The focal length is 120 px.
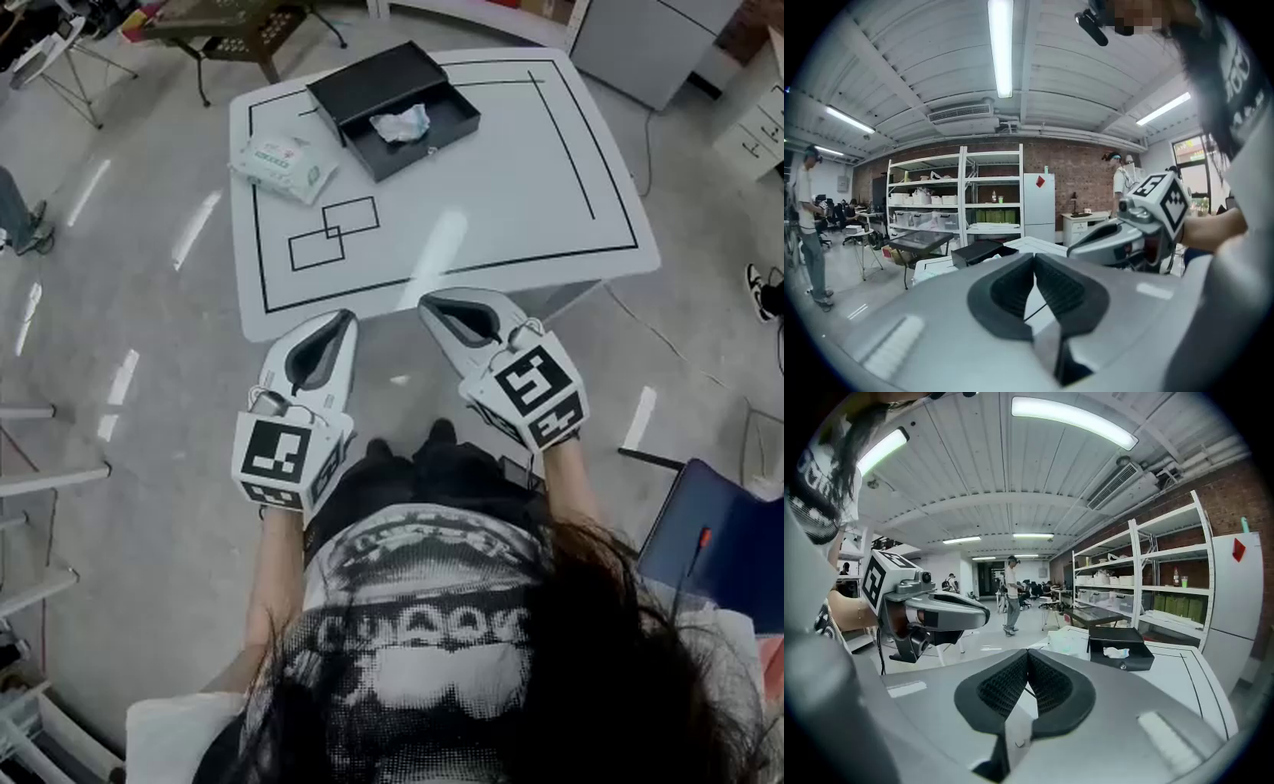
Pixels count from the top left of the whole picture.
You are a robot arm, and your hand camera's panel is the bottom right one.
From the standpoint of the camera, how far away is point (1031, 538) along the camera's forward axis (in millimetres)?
4456

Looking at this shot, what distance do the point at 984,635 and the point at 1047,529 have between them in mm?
3786

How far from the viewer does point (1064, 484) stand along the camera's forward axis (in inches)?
66.53

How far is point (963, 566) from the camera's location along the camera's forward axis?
16.656 ft

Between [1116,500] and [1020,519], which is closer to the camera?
[1116,500]

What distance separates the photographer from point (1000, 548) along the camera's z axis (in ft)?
17.211

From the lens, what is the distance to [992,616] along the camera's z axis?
3735 mm

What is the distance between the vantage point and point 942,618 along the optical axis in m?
0.126

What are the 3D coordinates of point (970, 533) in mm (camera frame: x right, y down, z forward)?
(-2034, -2011, 3617)

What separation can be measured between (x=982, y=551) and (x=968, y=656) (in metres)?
4.812

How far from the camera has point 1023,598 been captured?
4.889 m

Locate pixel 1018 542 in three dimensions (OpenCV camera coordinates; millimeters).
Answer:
(-441, -2101, 4799)

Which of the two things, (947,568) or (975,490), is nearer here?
(975,490)

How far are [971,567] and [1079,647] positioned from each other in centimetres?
604.4

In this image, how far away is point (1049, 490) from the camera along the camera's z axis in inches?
73.57

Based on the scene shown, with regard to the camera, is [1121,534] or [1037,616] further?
[1037,616]

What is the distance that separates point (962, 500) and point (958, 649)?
2847 mm
